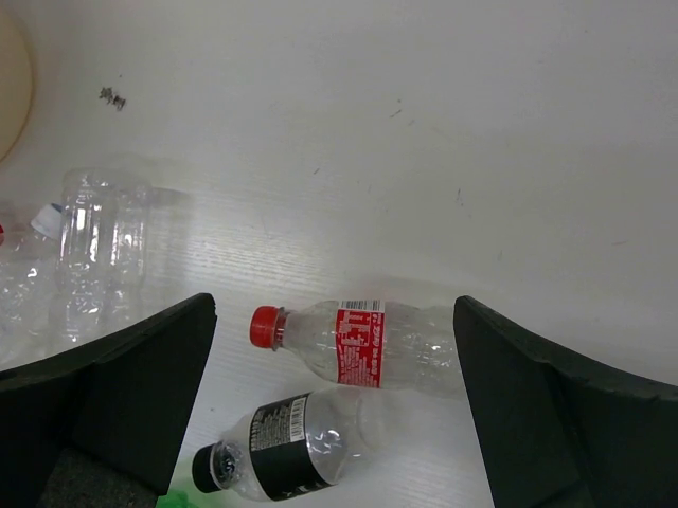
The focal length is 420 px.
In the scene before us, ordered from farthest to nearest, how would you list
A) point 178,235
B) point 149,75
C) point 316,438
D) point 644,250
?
point 149,75, point 178,235, point 644,250, point 316,438

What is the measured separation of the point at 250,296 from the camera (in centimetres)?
33.8

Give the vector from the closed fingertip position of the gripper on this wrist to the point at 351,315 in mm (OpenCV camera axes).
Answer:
(8, 23, 123)

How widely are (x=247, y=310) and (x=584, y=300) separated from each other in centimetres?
25.9

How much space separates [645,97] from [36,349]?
0.542 metres

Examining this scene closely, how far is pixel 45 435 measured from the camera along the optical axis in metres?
0.068

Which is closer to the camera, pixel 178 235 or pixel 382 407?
pixel 382 407

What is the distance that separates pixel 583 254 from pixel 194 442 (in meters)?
0.335

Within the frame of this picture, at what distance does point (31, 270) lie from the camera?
0.366 metres

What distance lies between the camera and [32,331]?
1.174ft

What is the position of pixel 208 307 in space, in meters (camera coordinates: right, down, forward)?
(-0.049, 0.020, 0.146)

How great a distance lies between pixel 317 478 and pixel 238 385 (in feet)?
0.336

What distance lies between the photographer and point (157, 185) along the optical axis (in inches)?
14.21

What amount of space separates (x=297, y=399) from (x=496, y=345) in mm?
211

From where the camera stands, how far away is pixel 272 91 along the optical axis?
0.359 m

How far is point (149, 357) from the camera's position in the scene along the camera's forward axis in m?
0.102

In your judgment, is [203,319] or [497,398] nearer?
[497,398]

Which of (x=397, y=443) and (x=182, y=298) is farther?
(x=182, y=298)

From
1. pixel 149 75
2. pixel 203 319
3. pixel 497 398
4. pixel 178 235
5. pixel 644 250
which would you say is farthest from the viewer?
pixel 149 75

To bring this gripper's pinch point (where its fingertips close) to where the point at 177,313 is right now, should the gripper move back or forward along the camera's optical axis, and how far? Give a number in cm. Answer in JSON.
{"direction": "back", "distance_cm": 2.9}

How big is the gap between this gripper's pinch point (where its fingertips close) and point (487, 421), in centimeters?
6.3

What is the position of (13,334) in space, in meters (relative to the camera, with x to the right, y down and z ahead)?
(-0.294, 0.074, 0.360)

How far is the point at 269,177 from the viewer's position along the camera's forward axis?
1.144ft

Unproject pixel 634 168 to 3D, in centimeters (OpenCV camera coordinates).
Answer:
(21.8, -6.3, 31.3)

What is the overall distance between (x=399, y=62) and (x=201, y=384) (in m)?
0.311

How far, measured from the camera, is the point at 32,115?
386mm

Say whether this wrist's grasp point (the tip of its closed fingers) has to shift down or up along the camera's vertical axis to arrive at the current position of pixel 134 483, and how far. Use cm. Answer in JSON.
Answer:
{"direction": "down", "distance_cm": 3.5}
